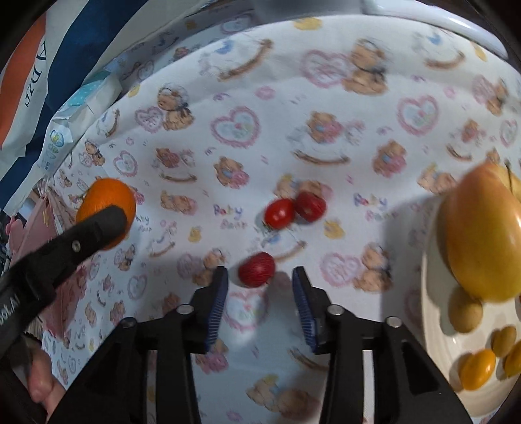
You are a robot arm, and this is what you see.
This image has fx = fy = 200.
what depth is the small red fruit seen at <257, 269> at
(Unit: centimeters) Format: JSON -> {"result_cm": 13.5}
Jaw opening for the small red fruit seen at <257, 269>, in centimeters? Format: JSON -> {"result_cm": 2.9}
